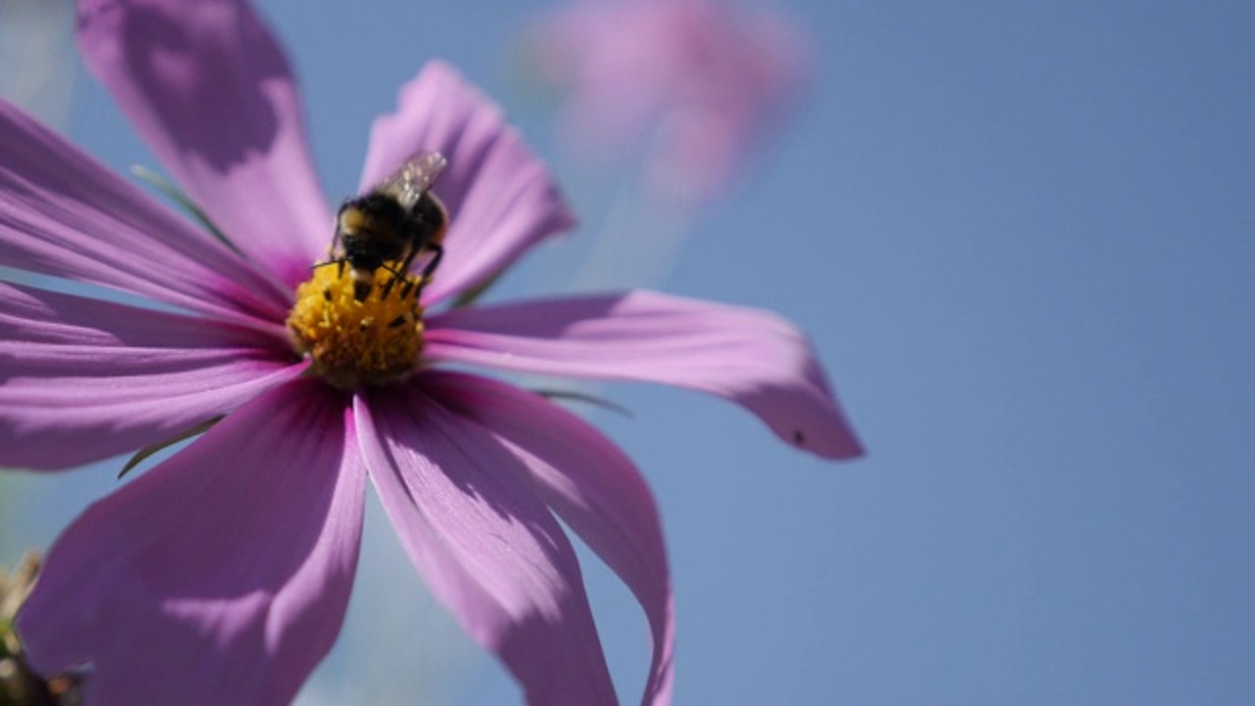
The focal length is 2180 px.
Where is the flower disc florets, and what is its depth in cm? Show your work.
Pixel: (357, 326)
Opposite edges: (289, 314), (422, 340)
Apparent span = √((422 − 289)² + (340 − 314)²) = 136 px
True span ≈ 1.1 cm
Depth = focal length × true span / apparent span = 2180 × 1.1 / 136 = 17.6 cm
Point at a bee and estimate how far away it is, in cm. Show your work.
Pixel: (393, 226)
Opposite edges: (353, 295), (444, 157)
Apparent span = √((444 − 353)² + (295 − 157)²) = 165 px
True span ≈ 1.4 cm
Depth = focal length × true span / apparent span = 2180 × 1.4 / 165 = 18.5 cm
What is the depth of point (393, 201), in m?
0.186
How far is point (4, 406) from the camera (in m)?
0.145
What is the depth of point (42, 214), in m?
0.164
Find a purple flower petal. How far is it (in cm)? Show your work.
Pixel: (661, 355)
Opposite edges: (434, 316), (830, 391)
Apparent span = √((830 − 434)² + (391 − 316)²) = 403 px
True span ≈ 3.4 cm
Depth = focal length × true span / apparent span = 2180 × 3.4 / 403 = 18.4 cm
